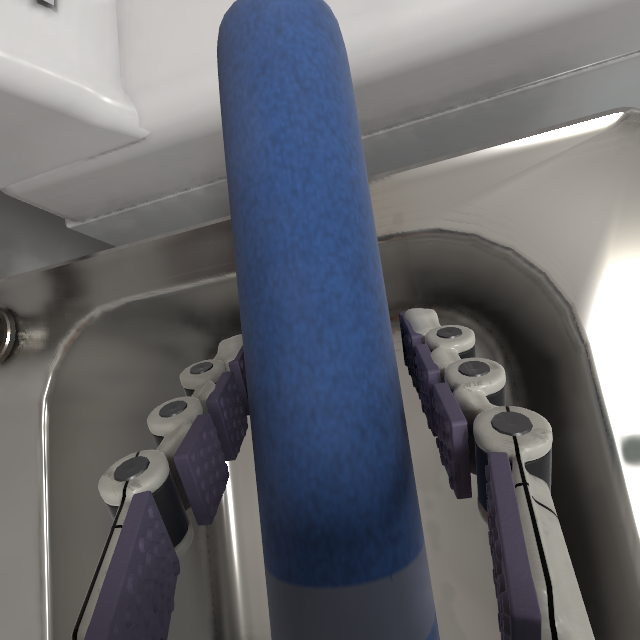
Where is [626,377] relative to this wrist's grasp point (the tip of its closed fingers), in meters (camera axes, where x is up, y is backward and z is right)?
(-0.016, -0.102, 0.180)

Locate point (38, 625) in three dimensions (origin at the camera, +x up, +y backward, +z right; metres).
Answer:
(-0.254, -0.350, -0.234)

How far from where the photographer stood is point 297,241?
11.5 cm

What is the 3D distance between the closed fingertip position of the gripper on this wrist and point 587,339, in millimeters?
197

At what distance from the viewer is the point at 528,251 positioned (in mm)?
276

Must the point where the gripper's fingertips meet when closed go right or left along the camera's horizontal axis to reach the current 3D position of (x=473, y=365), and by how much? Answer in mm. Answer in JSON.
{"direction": "right", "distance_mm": 37}

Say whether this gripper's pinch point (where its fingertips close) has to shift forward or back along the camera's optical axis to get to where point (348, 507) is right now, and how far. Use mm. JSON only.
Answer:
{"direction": "back", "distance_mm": 45}

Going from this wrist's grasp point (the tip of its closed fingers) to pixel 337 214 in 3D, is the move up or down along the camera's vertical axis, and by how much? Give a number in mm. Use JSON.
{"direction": "up", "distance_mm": 48}

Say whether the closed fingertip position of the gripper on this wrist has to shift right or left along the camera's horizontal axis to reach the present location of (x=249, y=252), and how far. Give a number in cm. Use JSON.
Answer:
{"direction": "left", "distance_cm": 2.3}

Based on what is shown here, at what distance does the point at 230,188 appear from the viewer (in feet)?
0.442

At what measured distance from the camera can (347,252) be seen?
0.386 ft

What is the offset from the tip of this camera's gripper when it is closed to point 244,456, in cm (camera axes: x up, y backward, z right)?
(-17.3, -44.1, -10.9)

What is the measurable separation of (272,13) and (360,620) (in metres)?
0.168

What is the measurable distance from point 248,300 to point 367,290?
0.113 ft

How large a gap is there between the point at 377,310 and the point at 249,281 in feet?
0.125

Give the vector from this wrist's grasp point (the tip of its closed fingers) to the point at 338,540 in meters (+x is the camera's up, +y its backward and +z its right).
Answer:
(-0.036, 0.046, 0.001)

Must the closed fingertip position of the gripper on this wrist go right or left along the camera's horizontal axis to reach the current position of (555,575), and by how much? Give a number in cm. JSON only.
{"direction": "right", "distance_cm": 3.2}

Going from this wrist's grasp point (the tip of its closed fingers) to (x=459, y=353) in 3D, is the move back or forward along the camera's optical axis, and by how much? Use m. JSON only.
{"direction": "back", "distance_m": 0.022}

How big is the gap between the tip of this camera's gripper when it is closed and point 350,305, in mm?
41

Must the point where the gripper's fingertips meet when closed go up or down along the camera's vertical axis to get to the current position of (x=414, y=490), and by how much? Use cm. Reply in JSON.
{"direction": "down", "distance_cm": 3.1}
